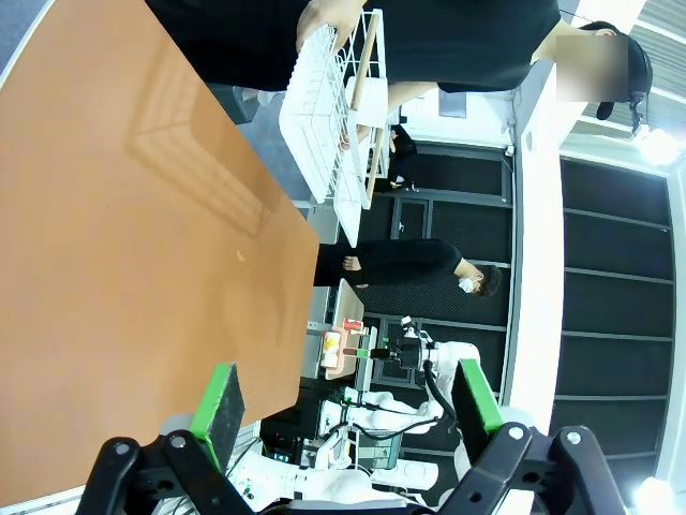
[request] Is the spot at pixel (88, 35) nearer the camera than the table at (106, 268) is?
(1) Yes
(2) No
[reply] (1)
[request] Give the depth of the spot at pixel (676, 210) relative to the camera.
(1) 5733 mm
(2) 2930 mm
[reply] (2)
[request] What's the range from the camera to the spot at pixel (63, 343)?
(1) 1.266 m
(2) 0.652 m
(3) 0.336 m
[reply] (3)
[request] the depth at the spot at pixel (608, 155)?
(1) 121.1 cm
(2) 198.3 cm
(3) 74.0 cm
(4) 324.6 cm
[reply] (4)
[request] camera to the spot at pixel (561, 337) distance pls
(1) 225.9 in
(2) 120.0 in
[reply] (2)
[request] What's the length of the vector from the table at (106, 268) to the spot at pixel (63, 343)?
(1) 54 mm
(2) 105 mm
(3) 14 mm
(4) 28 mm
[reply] (2)
